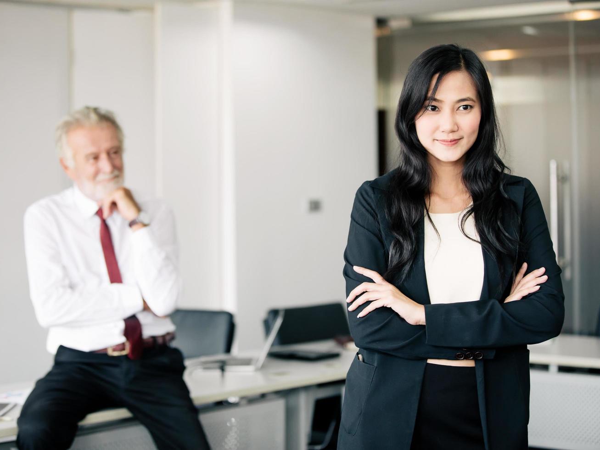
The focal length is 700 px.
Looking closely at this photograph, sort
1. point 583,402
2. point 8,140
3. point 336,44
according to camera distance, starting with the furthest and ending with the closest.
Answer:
point 336,44, point 8,140, point 583,402

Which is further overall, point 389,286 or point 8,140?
point 8,140

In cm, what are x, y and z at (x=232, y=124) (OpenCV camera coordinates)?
(-55, -82, 564)

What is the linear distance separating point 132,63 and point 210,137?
85 cm

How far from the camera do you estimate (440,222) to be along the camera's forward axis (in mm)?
1882

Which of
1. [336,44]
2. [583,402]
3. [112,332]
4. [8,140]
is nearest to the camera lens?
[112,332]

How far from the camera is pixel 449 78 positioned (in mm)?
1839

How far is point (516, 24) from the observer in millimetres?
6075

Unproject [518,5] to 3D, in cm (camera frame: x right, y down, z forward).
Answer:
(185, -186, 593)

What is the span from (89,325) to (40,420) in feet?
1.62

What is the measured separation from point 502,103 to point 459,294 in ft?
15.1

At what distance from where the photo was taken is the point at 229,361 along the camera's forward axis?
3.25m

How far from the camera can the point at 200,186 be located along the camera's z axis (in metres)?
5.70

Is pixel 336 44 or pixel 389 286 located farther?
pixel 336 44

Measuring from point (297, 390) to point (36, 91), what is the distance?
3442 mm

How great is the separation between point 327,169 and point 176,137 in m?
1.35

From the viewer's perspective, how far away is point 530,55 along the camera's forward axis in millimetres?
6022

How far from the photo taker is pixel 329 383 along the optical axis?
324 centimetres

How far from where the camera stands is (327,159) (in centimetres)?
613

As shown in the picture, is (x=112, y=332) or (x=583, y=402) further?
(x=583, y=402)

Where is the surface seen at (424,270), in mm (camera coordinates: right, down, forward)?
(328, 119, 1840)

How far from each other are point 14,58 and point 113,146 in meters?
2.65

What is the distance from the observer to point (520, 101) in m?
6.03
